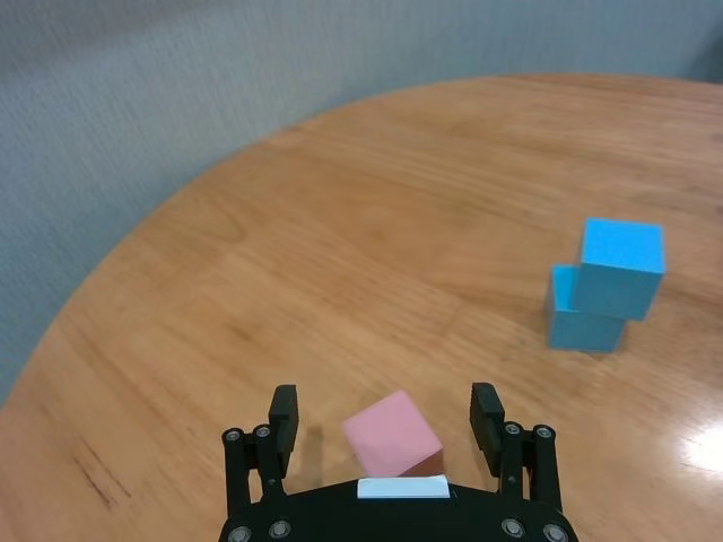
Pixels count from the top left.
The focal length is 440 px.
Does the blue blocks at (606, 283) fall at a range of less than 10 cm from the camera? no
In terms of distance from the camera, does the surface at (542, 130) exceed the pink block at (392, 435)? yes
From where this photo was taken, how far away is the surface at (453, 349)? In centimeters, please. approximately 23.2 cm
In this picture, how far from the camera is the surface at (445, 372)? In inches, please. approximately 8.8 in
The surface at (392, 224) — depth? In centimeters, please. approximately 31.1 cm
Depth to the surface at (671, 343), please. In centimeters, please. approximately 21.3 cm
